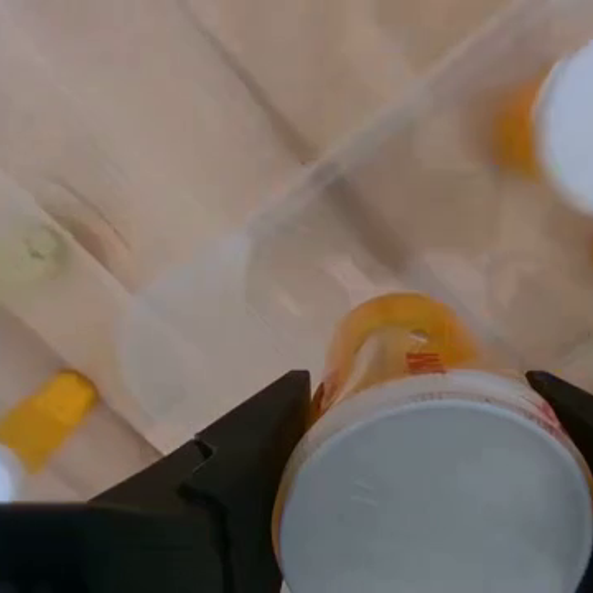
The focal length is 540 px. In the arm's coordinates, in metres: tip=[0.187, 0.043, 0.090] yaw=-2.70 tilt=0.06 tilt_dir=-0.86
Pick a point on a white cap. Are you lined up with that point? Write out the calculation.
White cap: at (425, 493)
Where the gripper would land: (425, 391)
Error right in the picture ≈ -0.003 m
Error up in the picture ≈ 0.004 m
Picture right, in the arm's axes = (cos(yaw), sin(yaw)) = (cos(-2.70), sin(-2.70)) = (-0.904, -0.427)
Picture up, in the arm's axes = (-sin(yaw), cos(yaw)) = (0.427, -0.904)
Move = error right × picture right + error up × picture up = -0.003 × (-0.904, -0.427) + 0.004 × (0.427, -0.904) = (0.004, -0.002) m
New position = tip + move = (0.187, 0.043) + (0.004, -0.002) = (0.191, 0.041) m
Length of the move = √(0.004² + (-0.002)²) = 0.004 m
Lined up (within 0.02 m)? 0.004 < 0.02, so yes
